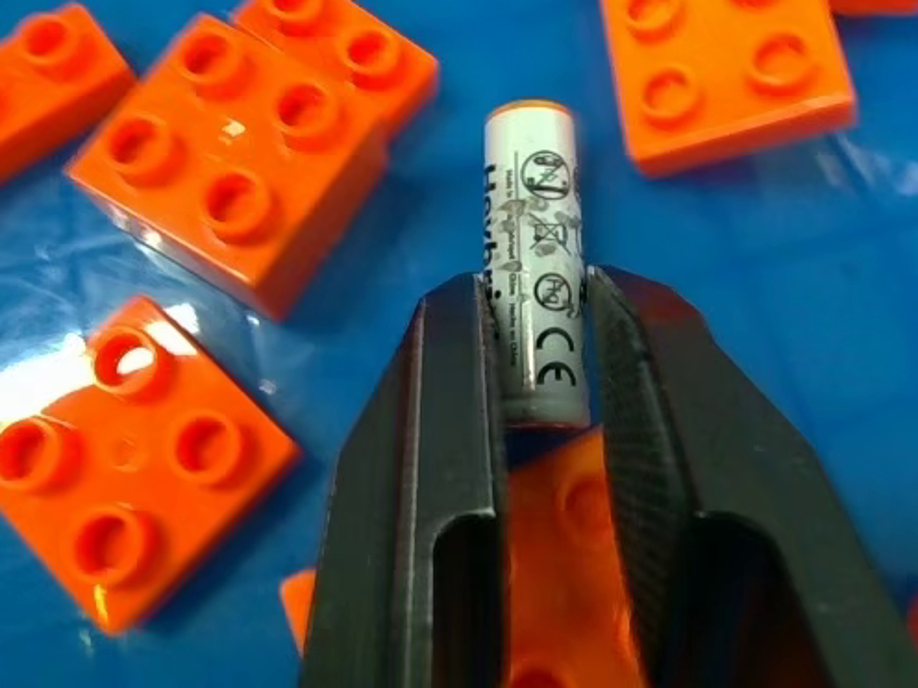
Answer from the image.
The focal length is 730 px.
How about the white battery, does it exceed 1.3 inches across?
no
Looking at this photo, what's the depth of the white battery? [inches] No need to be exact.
4 inches
